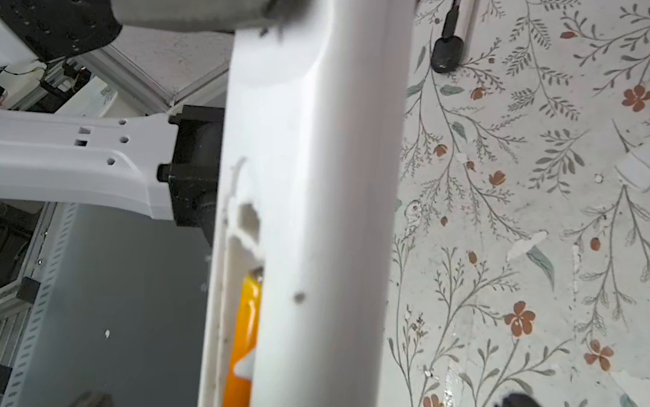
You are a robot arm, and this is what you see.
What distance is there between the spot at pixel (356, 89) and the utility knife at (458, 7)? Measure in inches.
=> 17.1
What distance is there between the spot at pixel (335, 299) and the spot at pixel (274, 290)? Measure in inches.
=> 0.5
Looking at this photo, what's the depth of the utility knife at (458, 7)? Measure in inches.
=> 18.2
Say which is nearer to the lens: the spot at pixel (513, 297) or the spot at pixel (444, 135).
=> spot at pixel (513, 297)
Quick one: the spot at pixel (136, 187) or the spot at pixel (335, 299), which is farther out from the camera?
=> spot at pixel (136, 187)
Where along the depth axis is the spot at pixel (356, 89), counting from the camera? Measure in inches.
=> 3.1
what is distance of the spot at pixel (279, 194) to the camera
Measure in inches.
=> 3.4
